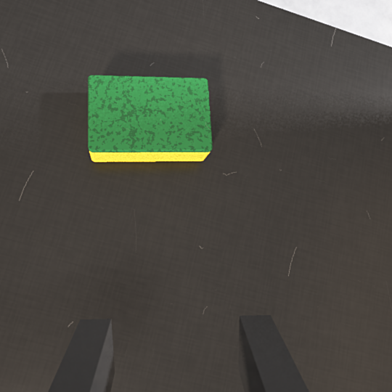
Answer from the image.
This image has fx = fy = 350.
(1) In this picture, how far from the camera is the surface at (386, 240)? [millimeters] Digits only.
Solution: 381
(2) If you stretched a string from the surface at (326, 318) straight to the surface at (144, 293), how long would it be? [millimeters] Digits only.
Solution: 179
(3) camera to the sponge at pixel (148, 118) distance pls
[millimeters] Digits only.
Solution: 316
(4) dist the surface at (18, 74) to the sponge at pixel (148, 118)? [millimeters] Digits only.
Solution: 140
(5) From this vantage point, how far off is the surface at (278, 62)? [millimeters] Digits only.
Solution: 396
